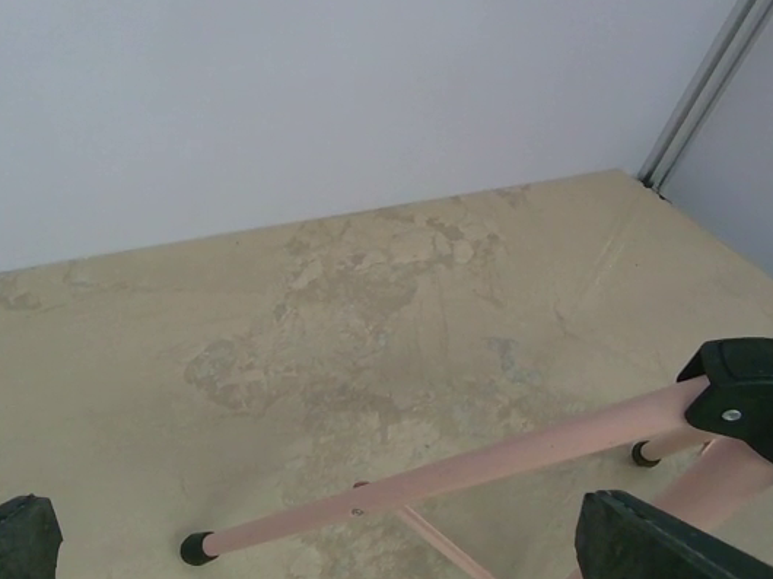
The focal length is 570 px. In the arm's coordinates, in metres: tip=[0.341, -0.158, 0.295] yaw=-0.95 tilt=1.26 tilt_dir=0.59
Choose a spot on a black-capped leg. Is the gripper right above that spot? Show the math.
Black-capped leg: pixel (196, 549)
Spot straight below the gripper: below the image
Error right in the image ≈ -0.050 m
Error up in the image ≈ 0.116 m
Image right, in the arm's axes = (cos(yaw), sin(yaw)) = (cos(-0.95), sin(-0.95)) = (0.582, -0.813)
Image up, in the arm's axes = (-sin(yaw), cos(yaw)) = (0.813, 0.582)
Move = error right × image right + error up × image up = -0.050 × (0.582, -0.813) + 0.116 × (0.813, 0.582) = (0.065, 0.108) m
New position = tip + move = (0.341, -0.158) + (0.065, 0.108) = (0.406, -0.050) m
Length of the move = √(0.065² + 0.108²) = 0.126 m
Lined up (within 0.02 m)? 0.126 ≥ 0.02, so no
